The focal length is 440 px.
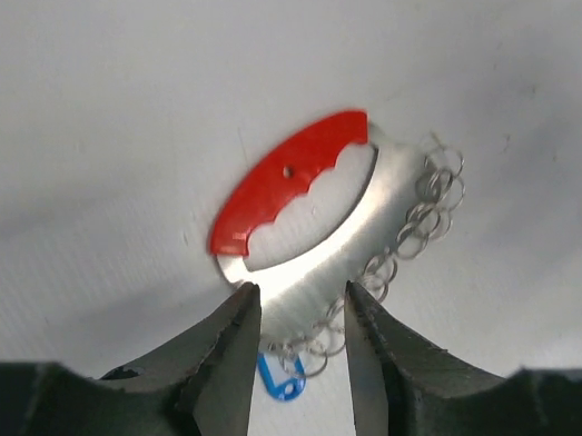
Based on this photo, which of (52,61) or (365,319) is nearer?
(365,319)

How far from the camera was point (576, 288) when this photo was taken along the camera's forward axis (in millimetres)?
299

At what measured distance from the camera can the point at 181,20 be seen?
0.751 feet

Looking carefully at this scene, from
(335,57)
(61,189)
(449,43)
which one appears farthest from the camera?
(449,43)

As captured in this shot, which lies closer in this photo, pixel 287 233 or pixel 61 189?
pixel 61 189

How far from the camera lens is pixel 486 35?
0.29 m

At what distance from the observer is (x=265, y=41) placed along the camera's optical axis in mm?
241

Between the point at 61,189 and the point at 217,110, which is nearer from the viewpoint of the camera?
the point at 61,189

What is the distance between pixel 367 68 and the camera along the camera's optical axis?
0.26m

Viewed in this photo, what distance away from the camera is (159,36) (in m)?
0.23

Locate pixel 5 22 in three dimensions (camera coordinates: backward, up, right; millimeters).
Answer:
(-205, 89, -130)

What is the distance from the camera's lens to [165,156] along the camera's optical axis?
0.727ft

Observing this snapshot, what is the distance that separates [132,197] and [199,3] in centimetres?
10.7

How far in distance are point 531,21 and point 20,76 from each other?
0.31 m

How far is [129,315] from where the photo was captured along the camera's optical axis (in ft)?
0.69

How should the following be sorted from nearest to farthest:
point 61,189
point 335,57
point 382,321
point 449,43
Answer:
point 382,321, point 61,189, point 335,57, point 449,43

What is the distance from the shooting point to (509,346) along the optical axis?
27.9 centimetres

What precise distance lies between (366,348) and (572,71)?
0.32m

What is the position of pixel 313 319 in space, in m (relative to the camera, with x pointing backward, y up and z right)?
(-0.239, -0.056, 0.012)

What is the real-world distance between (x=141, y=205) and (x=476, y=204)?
0.663ft

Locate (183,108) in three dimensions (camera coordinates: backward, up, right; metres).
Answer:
(-0.226, 0.055, -0.055)

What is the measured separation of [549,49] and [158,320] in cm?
31.3

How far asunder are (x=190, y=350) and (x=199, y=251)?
0.14m
